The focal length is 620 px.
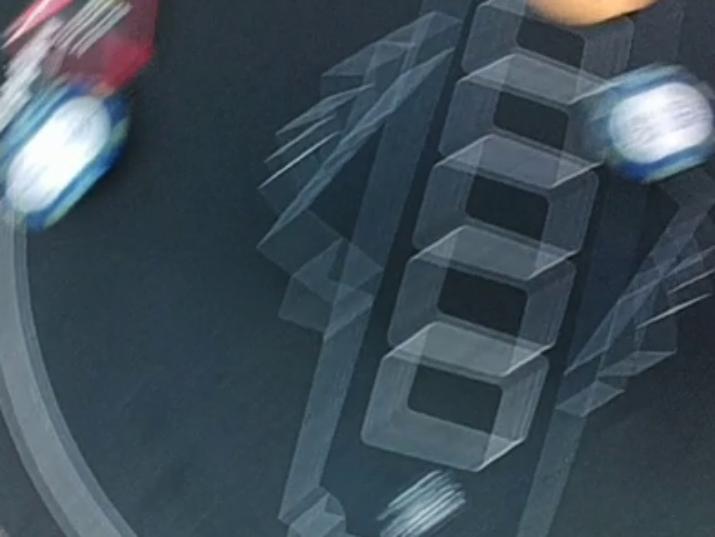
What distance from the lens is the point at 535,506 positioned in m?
0.208

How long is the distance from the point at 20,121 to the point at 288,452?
158 mm

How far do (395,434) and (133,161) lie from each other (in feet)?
0.453

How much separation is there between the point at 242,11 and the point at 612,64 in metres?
0.145

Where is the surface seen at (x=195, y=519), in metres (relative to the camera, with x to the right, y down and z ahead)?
(-0.060, 0.090, 0.209)

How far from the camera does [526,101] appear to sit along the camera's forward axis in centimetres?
22.2

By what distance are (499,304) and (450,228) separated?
0.105 feet

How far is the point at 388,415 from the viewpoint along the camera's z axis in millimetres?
212

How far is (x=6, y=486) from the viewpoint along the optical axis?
211 millimetres

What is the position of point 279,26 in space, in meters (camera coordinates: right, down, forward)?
(-0.030, -0.093, 0.226)

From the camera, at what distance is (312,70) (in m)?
0.224

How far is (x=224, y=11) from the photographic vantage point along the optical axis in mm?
227

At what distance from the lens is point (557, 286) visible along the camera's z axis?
216 millimetres

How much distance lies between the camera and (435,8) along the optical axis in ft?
0.742

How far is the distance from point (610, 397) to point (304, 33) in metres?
0.177

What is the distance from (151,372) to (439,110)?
5.52 inches

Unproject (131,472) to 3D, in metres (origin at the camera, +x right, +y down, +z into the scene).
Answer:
(-0.084, 0.073, 0.211)

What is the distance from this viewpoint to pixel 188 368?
214mm
